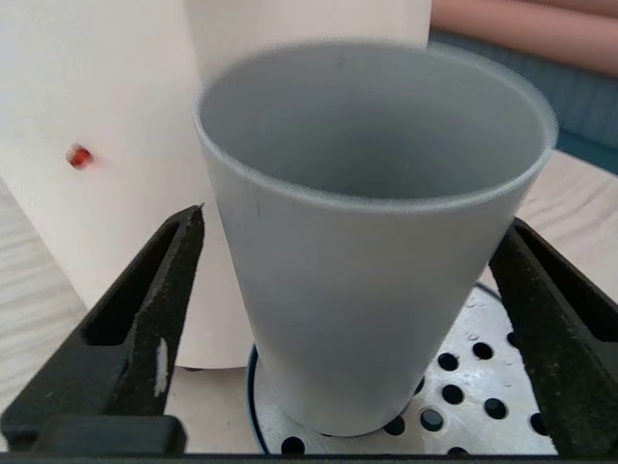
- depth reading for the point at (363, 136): 131 millimeters
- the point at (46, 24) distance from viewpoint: 114 millimeters
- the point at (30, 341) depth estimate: 269 millimeters
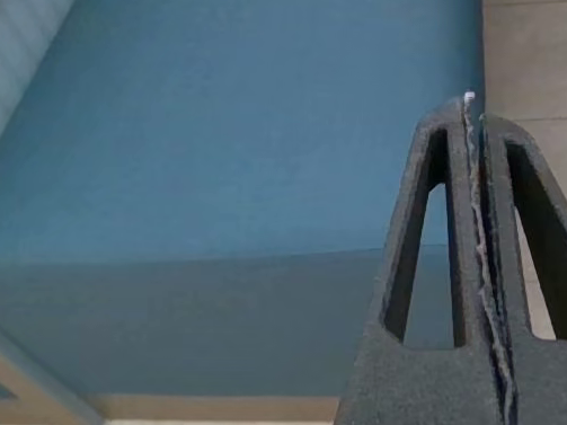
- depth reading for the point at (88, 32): 920 millimeters
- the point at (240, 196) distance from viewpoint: 705 millimeters
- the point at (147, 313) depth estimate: 779 millimeters
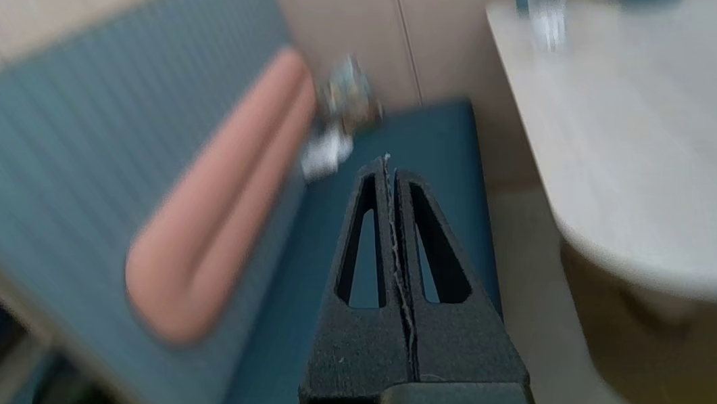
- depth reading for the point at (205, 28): 995 millimeters
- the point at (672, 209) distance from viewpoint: 517 millimeters
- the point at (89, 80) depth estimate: 647 millimeters
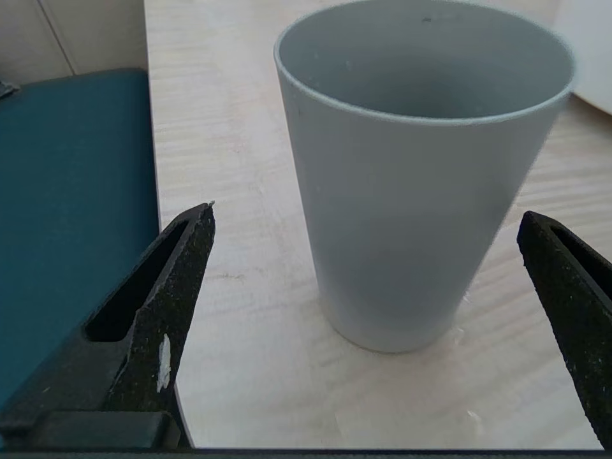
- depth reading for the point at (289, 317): 191 millimeters
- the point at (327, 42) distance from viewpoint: 135 millimeters
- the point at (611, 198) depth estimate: 232 millimeters
